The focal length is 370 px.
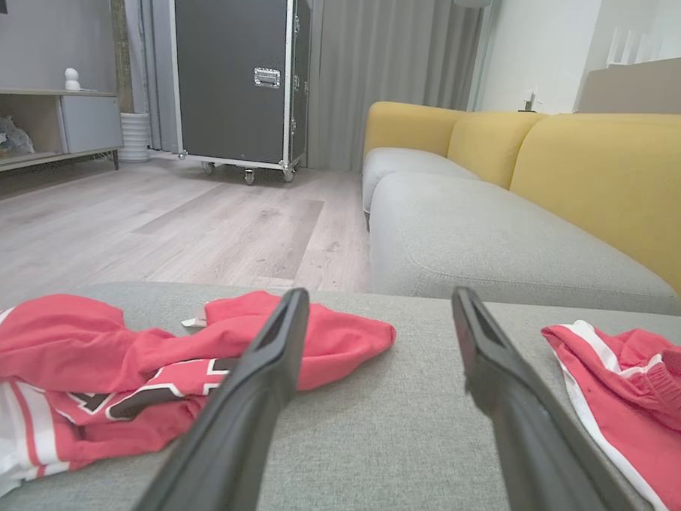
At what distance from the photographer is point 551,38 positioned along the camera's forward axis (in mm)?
1929

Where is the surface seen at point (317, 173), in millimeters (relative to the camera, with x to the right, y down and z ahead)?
(-185, -709, 3253)

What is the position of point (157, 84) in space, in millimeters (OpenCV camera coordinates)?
(-1577, -1480, 3372)

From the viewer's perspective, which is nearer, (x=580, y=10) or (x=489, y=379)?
(x=489, y=379)

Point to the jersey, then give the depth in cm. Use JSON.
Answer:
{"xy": [122, 359], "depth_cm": 24.3}

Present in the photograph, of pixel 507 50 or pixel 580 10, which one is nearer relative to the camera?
pixel 580 10

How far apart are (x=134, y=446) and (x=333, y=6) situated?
371.0 cm

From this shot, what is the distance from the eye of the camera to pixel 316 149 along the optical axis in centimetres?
357.7

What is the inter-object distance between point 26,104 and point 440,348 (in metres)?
2.657

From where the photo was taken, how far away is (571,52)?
5.587 ft

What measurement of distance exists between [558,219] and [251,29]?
2.109 meters

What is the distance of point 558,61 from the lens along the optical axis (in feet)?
5.973

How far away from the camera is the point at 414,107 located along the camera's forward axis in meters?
2.691

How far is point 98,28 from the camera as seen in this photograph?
2.790m

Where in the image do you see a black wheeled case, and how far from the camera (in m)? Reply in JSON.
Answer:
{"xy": [235, 74], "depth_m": 2.367}

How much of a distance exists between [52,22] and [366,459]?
321.0 cm

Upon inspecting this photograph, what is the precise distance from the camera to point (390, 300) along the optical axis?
43.3 centimetres

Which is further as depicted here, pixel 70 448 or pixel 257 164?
pixel 257 164

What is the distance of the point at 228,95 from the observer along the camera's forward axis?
2.410 metres
